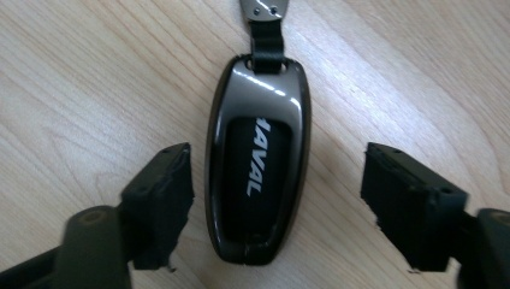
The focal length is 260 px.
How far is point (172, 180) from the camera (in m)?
0.075
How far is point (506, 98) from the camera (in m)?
0.114
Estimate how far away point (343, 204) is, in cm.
12.3
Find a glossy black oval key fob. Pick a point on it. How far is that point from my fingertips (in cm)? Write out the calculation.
Where the fingertips would meet: pixel (275, 159), depth ≈ 11.2 cm
Glossy black oval key fob: pixel (259, 124), depth ≈ 10.8 cm
Forward = object depth - fingertip depth = 10.8 - 11.2 = -0.4 cm
Right of the fingertips ≈ -0.7 cm
Down from the fingertips ≈ -1.5 cm
Distance = sqrt(forward^2 + right^2 + down^2) = sqrt((-0.4)^2 + (-0.7)^2 + (-1.5)^2) = 1.7 cm
